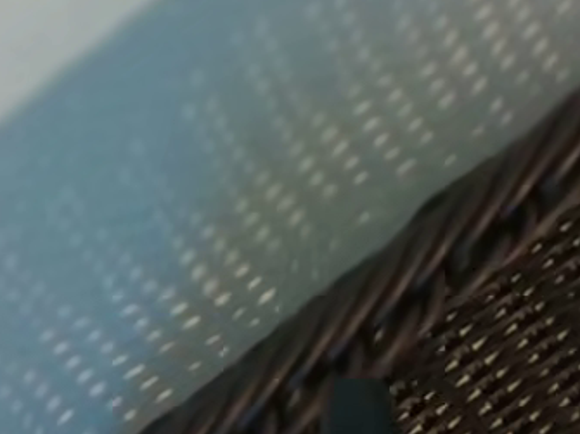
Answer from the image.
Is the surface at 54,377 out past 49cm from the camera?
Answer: No
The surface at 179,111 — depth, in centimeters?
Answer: The surface at 179,111 sits about 23cm away.
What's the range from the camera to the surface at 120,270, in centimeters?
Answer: It's roughly 24cm from the lens.
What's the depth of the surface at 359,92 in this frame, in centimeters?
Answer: Looks like 24cm.
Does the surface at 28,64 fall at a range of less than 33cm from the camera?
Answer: Yes
